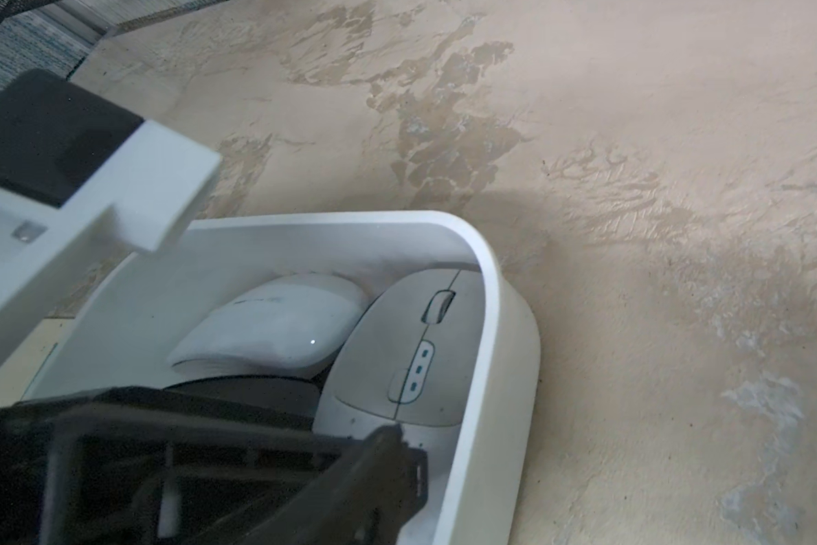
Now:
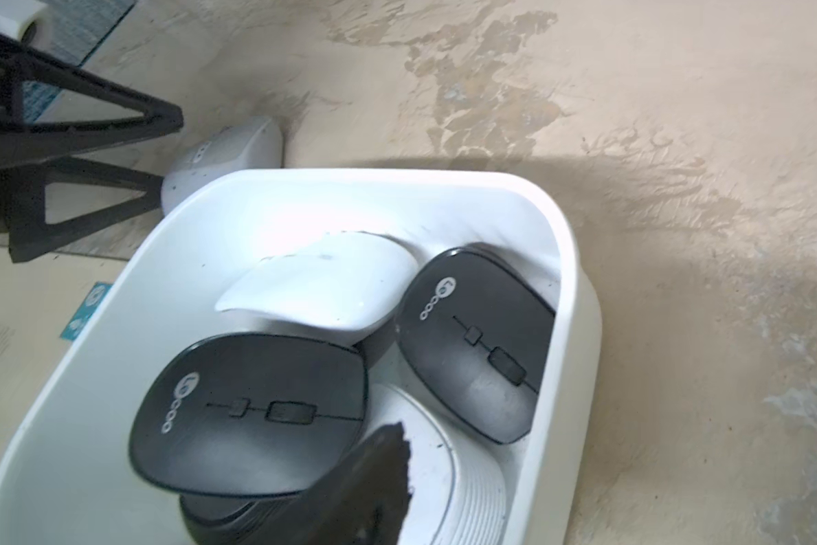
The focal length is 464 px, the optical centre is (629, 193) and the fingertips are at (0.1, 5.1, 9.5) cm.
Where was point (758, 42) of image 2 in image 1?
[702, 59]
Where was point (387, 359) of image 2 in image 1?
[340, 387]
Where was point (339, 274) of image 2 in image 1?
[289, 314]
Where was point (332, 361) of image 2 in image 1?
[289, 393]
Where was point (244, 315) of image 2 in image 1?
[199, 364]
